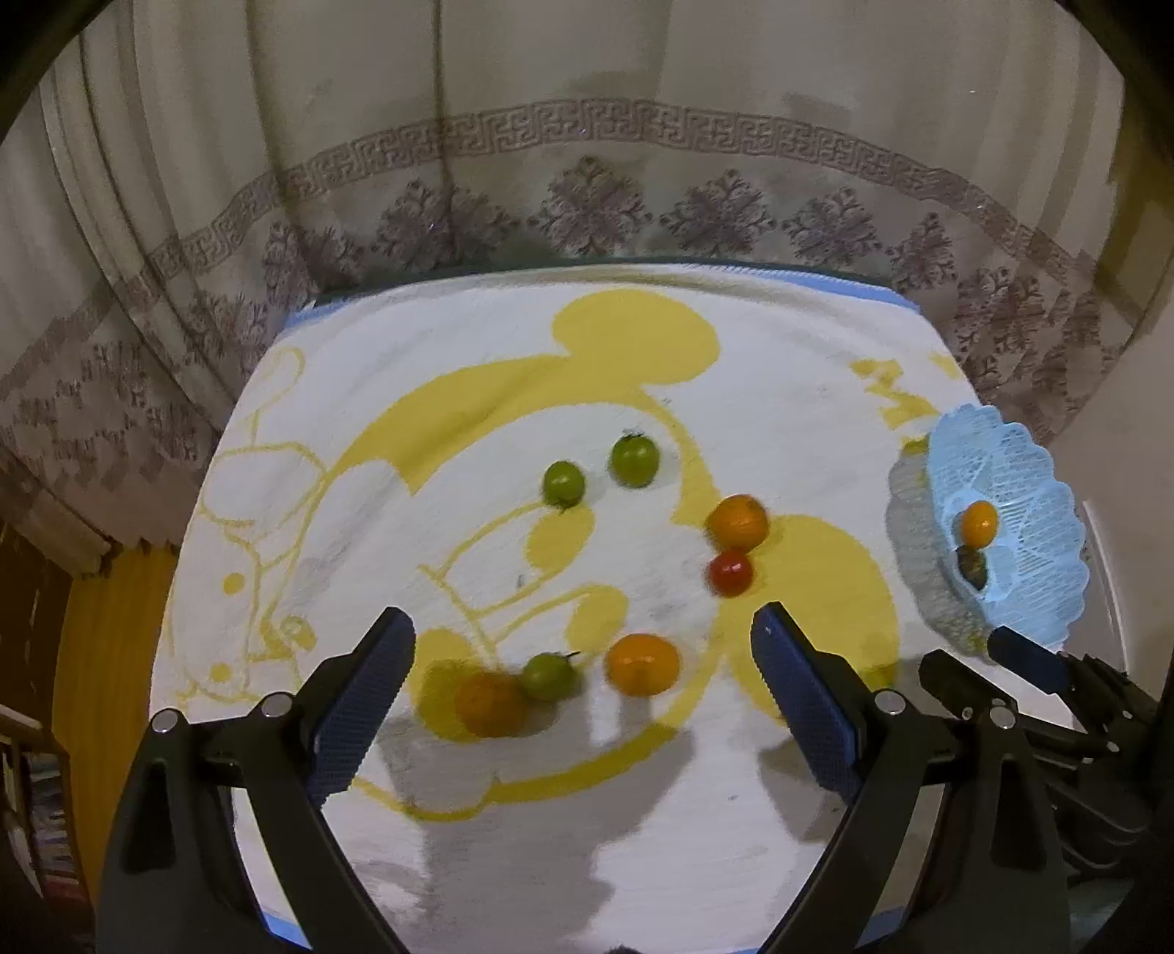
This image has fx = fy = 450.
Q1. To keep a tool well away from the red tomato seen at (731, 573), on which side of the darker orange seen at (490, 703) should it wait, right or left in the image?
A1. Left.

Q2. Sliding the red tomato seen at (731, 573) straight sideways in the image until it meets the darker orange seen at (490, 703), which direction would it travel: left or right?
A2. Left.

